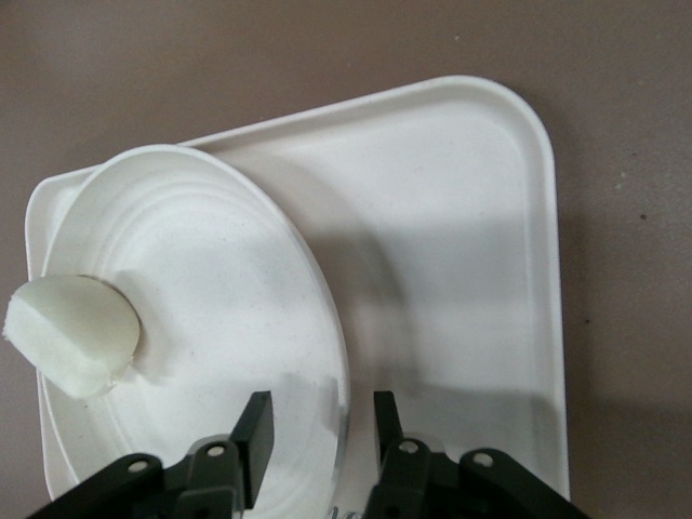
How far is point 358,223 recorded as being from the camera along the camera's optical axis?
0.546 ft

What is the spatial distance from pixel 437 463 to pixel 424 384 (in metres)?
0.044

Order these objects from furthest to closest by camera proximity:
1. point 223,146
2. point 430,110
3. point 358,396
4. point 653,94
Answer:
point 223,146, point 358,396, point 430,110, point 653,94

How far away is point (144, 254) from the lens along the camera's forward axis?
222 mm

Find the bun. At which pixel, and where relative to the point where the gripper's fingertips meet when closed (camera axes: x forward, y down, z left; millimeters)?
(74,333), offset (31, -26, 118)

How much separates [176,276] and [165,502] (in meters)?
0.129

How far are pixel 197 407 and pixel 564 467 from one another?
0.546 ft

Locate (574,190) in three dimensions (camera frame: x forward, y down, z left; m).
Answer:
(0.134, -0.023, -0.073)

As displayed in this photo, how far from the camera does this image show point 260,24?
0.618ft

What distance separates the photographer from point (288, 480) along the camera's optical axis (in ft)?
0.615

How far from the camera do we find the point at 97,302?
0.698 feet

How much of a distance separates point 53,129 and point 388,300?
25.4 cm

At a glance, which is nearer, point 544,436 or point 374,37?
point 544,436

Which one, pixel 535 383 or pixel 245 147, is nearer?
pixel 535 383

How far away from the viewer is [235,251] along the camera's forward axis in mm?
195

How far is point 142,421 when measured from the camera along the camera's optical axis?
0.759 ft

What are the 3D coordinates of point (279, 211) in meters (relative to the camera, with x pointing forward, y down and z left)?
(0.168, -0.020, 0.028)

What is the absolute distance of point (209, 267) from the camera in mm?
202

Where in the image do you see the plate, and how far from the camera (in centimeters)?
(207,281), 20.3 centimeters
